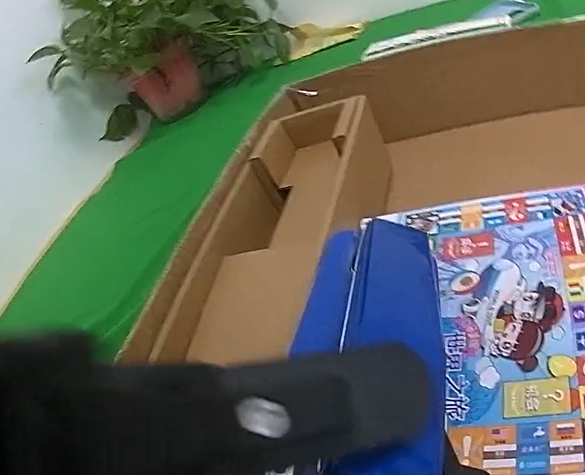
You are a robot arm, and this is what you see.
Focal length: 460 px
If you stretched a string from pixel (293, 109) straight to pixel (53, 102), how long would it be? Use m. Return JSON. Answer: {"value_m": 0.639}
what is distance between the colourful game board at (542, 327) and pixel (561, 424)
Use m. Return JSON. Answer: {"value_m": 0.040}
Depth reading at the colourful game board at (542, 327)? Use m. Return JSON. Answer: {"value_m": 0.145}
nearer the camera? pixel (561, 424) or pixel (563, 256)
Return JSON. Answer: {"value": "pixel (561, 424)"}
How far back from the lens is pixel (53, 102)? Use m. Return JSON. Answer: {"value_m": 0.776}
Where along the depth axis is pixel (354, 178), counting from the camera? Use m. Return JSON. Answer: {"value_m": 0.260}
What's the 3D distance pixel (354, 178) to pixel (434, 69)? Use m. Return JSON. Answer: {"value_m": 0.133}
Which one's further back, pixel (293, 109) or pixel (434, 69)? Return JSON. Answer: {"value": "pixel (293, 109)"}
